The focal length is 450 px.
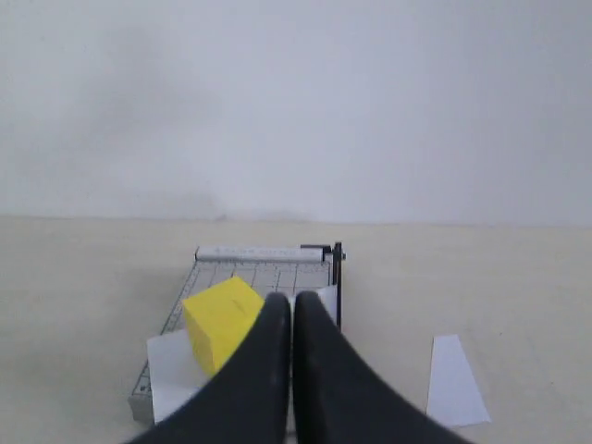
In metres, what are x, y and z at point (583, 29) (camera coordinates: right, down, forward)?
(0.329, -0.197, 0.523)

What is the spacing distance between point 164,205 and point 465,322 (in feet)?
1.552

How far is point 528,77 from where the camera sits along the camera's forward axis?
559 mm

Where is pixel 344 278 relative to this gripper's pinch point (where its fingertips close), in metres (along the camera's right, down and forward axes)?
(0.065, 0.067, 0.465)

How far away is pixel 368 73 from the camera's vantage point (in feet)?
1.903

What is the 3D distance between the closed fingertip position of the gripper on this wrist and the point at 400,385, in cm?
36.6

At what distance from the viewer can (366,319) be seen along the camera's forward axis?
0.521 meters

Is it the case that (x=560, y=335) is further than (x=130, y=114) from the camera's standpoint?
No

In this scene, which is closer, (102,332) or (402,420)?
(402,420)

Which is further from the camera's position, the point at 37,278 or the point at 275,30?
the point at 37,278

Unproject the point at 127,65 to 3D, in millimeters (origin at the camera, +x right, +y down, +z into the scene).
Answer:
(-225, -184, 616)

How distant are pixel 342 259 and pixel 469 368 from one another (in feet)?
0.633

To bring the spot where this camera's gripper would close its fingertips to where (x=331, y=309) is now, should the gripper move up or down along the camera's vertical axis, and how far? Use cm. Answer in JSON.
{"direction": "down", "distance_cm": 8.2}

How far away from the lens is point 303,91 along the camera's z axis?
1.979ft

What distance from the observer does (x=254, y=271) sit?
0.550m

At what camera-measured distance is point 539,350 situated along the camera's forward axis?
0.469 meters

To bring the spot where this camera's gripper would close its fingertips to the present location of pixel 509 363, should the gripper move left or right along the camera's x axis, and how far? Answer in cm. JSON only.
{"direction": "right", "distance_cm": 21.3}

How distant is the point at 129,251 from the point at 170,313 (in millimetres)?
211

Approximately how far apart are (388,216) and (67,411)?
471 millimetres

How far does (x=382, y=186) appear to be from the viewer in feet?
2.174

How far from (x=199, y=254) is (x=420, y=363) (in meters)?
0.289

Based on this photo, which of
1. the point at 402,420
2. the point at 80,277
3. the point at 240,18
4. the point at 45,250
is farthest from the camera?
the point at 45,250

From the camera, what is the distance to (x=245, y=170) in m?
0.677

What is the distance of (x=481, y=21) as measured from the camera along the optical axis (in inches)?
20.98

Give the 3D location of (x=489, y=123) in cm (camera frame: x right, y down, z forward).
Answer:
(25.3, -10.2, 59.4)

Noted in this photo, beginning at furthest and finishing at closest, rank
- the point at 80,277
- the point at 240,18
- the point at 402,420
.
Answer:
1. the point at 80,277
2. the point at 240,18
3. the point at 402,420

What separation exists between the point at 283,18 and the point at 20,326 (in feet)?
1.587
